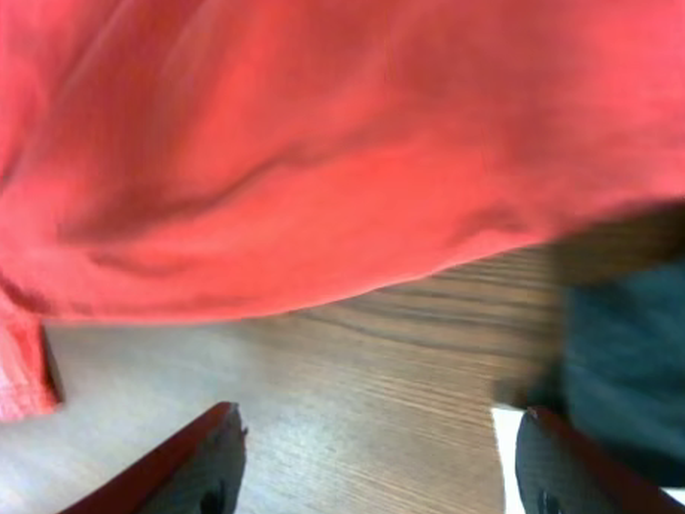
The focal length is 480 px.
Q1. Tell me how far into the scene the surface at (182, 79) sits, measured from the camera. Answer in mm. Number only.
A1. 245

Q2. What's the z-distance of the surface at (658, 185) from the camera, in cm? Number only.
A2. 13.1

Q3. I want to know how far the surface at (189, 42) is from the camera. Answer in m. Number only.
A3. 0.237

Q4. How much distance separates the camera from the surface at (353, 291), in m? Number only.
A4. 0.204

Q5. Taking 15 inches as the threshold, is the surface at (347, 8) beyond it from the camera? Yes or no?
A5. no

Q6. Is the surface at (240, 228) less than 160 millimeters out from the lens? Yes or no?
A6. no

